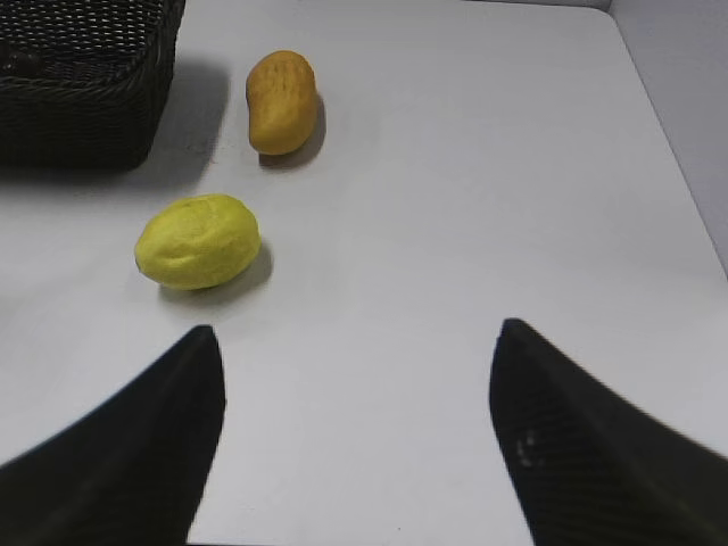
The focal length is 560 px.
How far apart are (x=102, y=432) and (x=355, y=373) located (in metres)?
0.29

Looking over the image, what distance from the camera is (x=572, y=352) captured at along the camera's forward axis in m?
0.38

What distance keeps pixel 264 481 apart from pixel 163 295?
0.16 m

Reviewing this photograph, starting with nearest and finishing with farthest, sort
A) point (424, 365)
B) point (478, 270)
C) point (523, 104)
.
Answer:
point (424, 365) < point (478, 270) < point (523, 104)

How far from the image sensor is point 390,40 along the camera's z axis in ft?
2.01

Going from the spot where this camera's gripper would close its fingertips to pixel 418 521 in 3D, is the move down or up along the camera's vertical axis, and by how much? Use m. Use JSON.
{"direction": "down", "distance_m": 0.122}

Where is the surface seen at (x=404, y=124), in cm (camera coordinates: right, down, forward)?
(3.5, -11.9, 52.0)

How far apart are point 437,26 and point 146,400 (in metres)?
0.62

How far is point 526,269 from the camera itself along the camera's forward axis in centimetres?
41.3

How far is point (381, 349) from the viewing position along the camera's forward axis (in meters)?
0.37

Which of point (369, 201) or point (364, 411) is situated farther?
point (369, 201)

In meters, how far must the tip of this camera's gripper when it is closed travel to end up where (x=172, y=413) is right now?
0.04

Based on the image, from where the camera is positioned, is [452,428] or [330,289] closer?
[452,428]

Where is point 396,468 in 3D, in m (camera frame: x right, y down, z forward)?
(0.017, 0.126, 0.327)

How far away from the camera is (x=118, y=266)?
42.1cm

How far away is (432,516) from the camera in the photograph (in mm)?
310

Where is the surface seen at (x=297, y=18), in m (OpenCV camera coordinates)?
(-0.078, -0.265, 0.636)

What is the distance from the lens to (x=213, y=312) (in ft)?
1.30

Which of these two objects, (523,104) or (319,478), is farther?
(523,104)

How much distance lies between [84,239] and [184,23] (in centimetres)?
30.7

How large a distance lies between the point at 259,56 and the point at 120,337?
338 mm

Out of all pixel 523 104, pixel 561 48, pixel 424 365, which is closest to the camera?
pixel 424 365

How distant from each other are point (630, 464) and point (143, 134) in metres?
0.46

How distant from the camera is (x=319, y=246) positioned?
16.90 inches

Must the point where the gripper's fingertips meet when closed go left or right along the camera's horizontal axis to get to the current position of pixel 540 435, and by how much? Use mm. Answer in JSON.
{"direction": "right", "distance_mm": 31}

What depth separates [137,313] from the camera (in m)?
0.40

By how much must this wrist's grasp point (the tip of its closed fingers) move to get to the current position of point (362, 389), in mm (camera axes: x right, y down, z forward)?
(-2, 62, 235)
